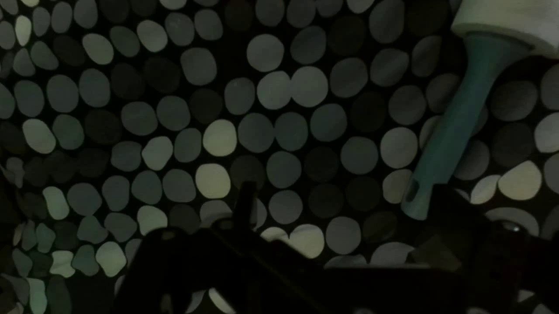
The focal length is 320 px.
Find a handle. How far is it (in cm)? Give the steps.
Pixel: (495, 50)
Edge pixels: (404, 194), (502, 36)
Apparent size = sqrt((502 - 404)^2 + (194 - 36)^2) = 186 px
Actual size: about 12.3 cm
Distance from the camera = focal length * actual size / apparent size = 320 * 12.3 / 186 = 21.2 cm
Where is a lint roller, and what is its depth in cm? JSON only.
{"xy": [507, 29], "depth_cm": 18.9}
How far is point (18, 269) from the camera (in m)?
0.313
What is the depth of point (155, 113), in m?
0.255
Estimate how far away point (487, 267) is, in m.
0.086
